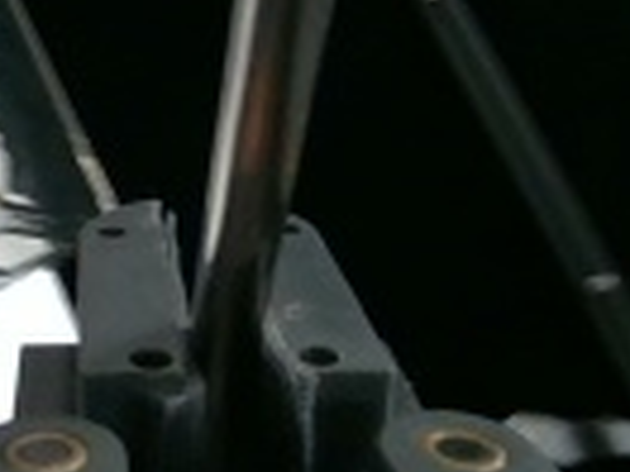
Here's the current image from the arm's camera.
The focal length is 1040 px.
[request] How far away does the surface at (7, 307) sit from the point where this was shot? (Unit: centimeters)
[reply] Looks like 50.3 centimeters.
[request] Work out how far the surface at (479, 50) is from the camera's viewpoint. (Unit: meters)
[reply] I'd say 1.199 meters.
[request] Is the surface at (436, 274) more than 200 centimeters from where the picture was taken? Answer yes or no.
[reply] no
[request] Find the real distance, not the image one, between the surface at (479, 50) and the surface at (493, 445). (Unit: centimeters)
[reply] The distance is about 115.9 centimeters.
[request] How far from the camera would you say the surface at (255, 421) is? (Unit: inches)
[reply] It's about 3.4 inches away.
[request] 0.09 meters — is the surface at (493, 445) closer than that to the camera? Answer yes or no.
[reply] yes
